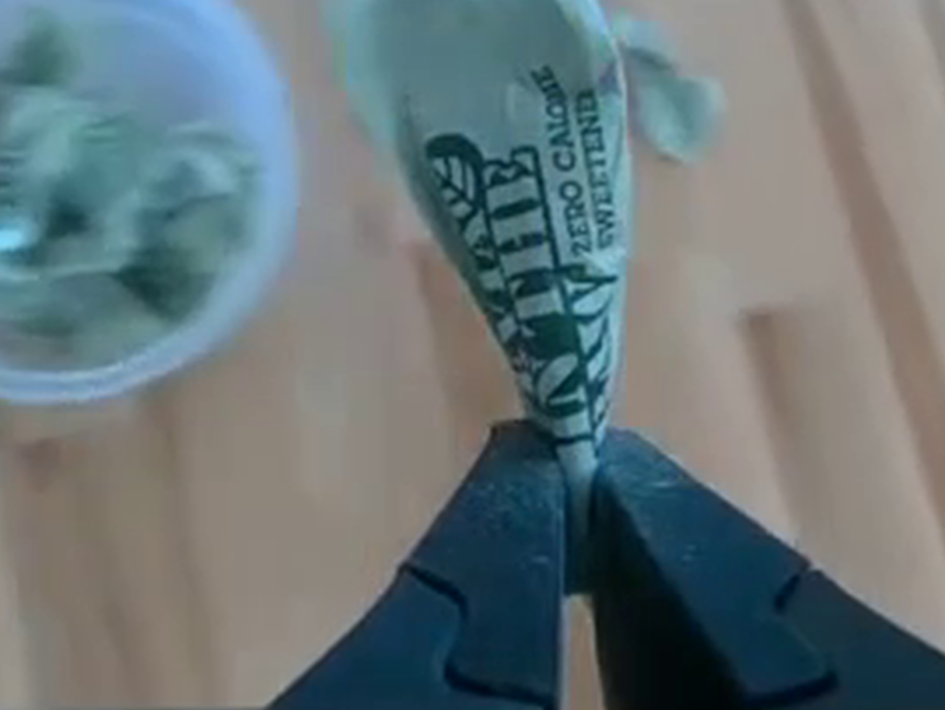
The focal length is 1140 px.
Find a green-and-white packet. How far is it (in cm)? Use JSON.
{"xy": [477, 57], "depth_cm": 10.8}
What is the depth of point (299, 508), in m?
0.329
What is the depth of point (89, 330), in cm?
26.1
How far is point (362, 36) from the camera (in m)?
0.112
